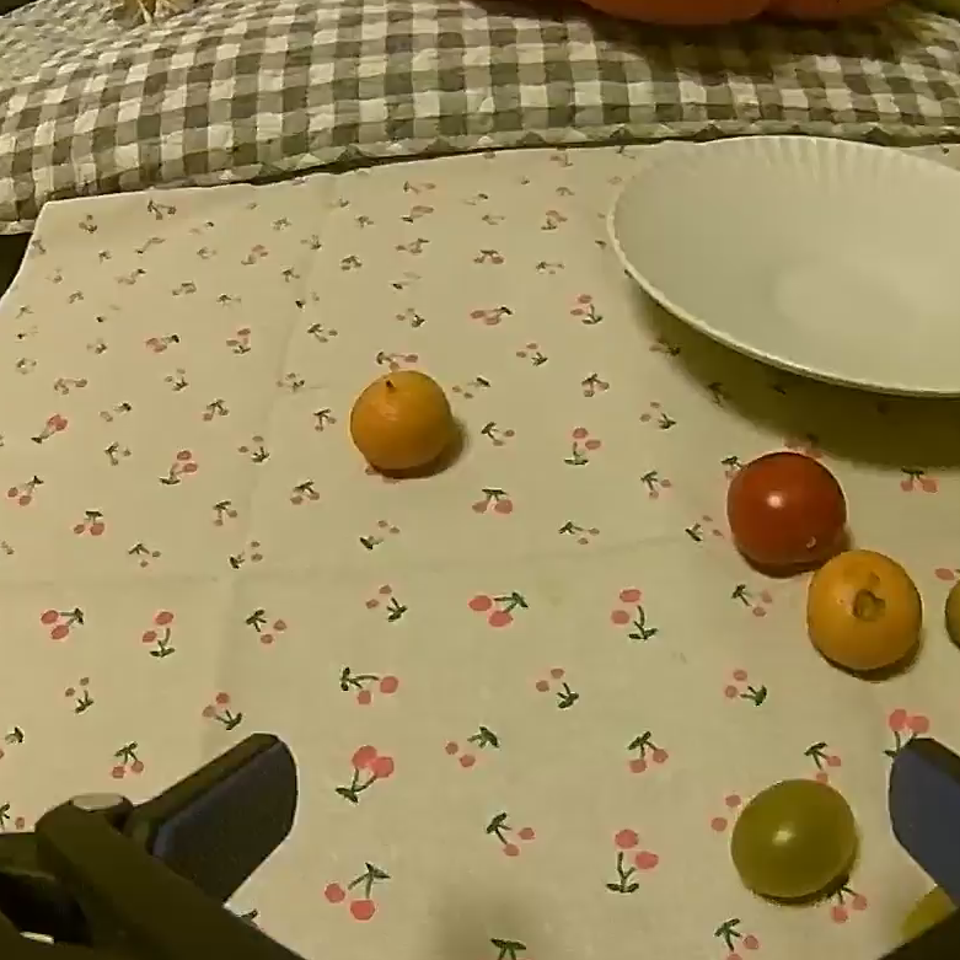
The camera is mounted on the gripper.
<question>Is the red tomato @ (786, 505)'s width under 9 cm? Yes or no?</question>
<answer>yes</answer>
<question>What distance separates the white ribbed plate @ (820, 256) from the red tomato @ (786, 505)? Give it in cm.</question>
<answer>~18.7 cm</answer>
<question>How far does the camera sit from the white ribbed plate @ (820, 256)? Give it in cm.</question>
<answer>~40.7 cm</answer>
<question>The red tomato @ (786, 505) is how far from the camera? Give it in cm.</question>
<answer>~27.2 cm</answer>
